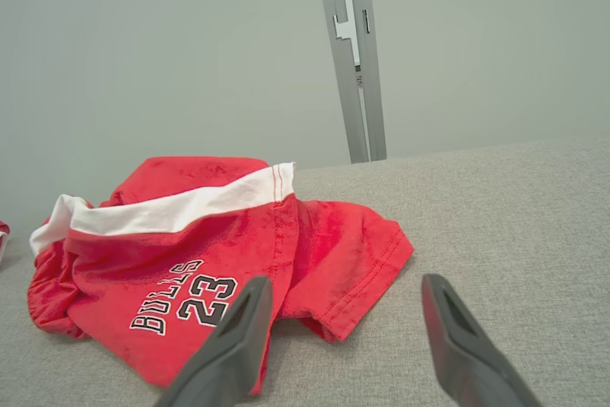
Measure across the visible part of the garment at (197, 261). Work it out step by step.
True size ~ 27.2 cm
Edge pixels: (29, 306), (377, 214)
Size in pixels = sqrt((377 - 29)**2 + (306 - 214)**2) = 360 px
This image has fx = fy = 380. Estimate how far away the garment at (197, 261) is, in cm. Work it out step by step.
Depth = focal length * true size / size in pixels = 380 * 27.2 / 360 = 28.7 cm
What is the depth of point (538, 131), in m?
0.712
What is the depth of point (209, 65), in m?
0.692
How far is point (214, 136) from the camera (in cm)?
77.0
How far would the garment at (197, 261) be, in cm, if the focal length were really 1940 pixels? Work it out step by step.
Depth = focal length * true size / size in pixels = 1940 * 27.2 / 360 = 146.6 cm
